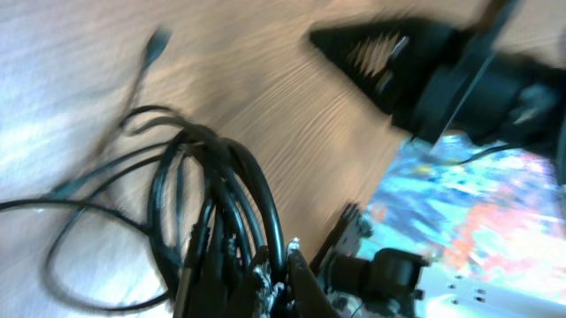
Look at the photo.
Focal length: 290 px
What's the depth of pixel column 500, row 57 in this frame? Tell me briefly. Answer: Roughly 16.9 cm.
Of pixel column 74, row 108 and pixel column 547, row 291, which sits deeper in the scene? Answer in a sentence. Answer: I'd go with pixel column 547, row 291.
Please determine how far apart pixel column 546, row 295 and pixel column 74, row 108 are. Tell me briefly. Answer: Close to 130.4 cm.
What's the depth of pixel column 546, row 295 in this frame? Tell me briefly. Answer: Looks like 90.9 cm.
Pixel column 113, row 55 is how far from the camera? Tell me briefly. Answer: Roughly 26.6 cm.
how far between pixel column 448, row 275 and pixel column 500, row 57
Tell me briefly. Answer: Estimated: 30.1 cm.
